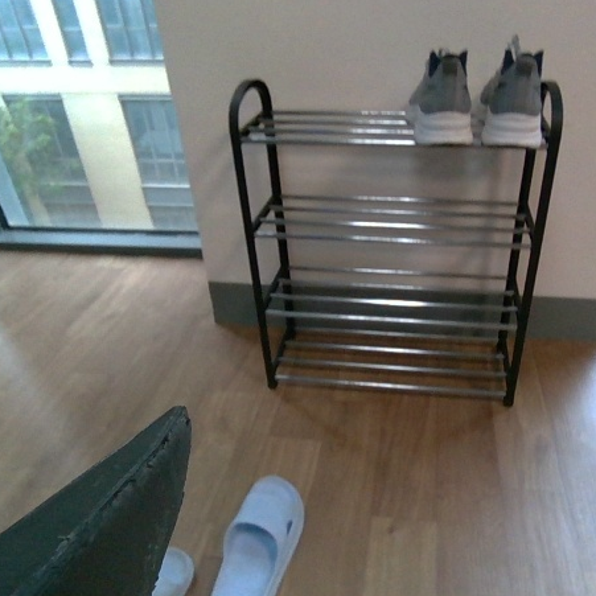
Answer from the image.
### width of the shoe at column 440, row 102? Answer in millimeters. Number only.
85

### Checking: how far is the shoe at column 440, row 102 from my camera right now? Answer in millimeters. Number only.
710

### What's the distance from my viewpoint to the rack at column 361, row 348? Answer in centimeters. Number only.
112.6

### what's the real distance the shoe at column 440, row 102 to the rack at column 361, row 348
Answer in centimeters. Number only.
56.4

